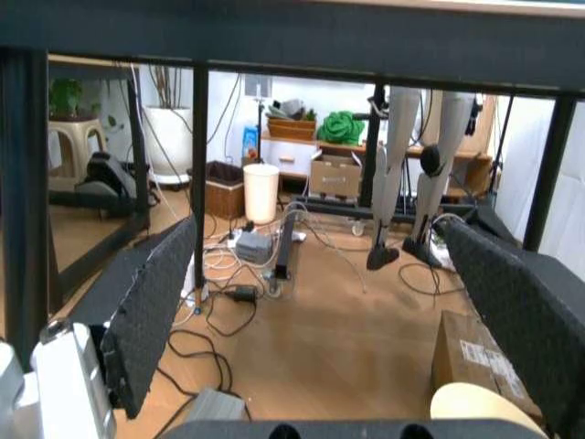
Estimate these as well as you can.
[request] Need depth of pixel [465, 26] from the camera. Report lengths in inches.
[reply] 9.3 in.
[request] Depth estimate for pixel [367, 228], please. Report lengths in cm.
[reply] 205.0 cm.
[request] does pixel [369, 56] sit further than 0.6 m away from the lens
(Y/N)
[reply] N.
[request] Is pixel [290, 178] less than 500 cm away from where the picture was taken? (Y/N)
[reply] Y.
